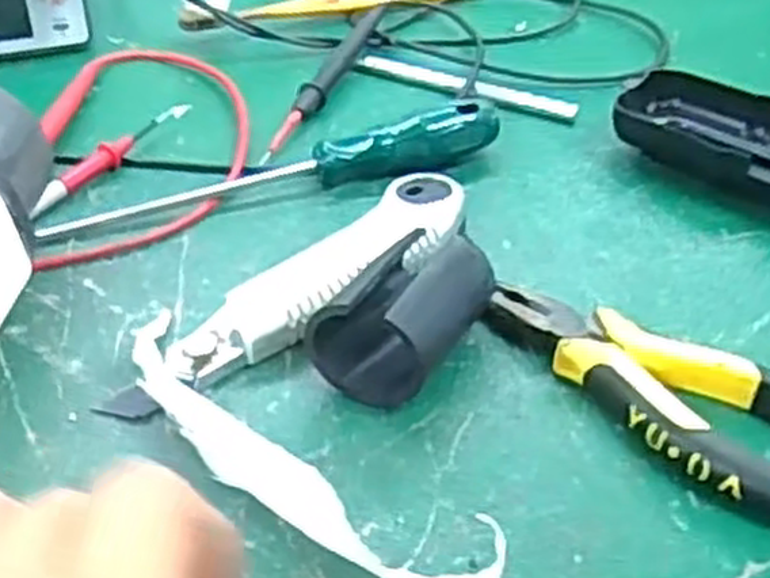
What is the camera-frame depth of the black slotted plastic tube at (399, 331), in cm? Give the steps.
Edges: (333, 386), (475, 244)
Actual size parallel to the image plane: about 7.1 cm
Size in the image = sqrt((475 - 333)^2 + (386 - 244)^2) = 201 px
Focal length: about 1030 px
Distance from the camera = focal length * actual size / size in the image = 1030 * 7.1 / 201 = 36.4 cm
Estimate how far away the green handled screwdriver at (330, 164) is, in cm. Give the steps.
Edges: (46, 240), (489, 105)
Actual size parallel to the image plane: about 20.8 cm
Size in the image = sqrt((489 - 46)^2 + (240 - 105)^2) = 463 px
Distance from the camera = focal length * actual size / size in the image = 1030 * 20.8 / 463 = 46.3 cm
